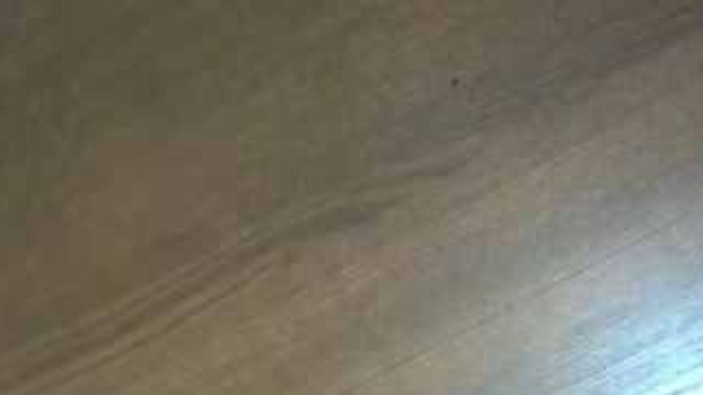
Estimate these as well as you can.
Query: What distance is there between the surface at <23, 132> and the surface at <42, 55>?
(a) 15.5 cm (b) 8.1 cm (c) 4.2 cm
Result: (c) 4.2 cm
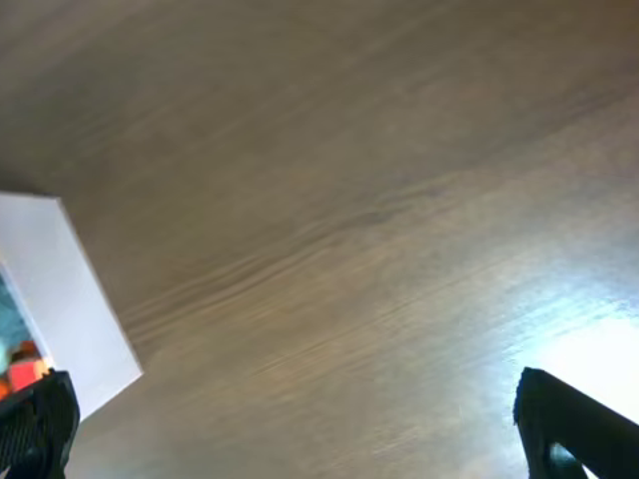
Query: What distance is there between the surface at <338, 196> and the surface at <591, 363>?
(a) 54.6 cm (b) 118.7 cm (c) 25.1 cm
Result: (c) 25.1 cm
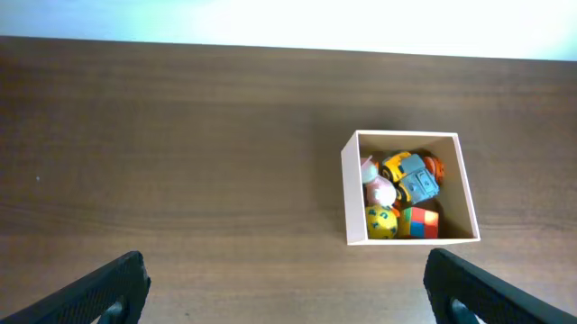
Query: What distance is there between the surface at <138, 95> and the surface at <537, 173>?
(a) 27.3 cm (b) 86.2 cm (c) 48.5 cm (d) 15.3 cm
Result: (b) 86.2 cm
